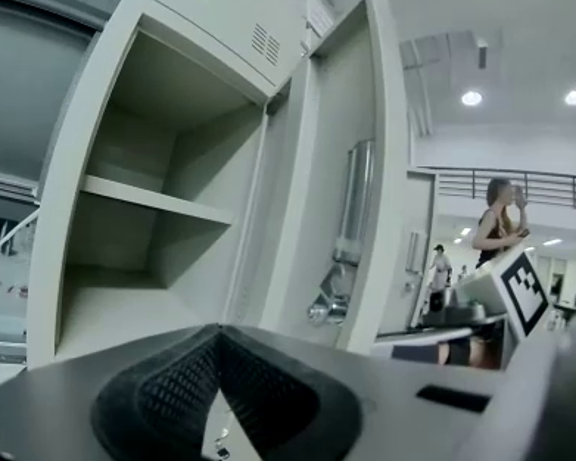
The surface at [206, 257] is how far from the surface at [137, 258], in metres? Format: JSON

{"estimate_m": 0.306}

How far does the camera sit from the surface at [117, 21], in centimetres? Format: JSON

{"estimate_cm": 13.5}

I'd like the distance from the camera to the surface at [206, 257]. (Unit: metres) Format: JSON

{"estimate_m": 0.424}

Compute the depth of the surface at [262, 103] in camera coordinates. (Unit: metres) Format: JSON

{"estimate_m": 0.363}

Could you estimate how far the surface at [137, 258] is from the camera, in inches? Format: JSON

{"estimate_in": 21.7}

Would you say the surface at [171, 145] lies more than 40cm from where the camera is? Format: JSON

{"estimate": true}

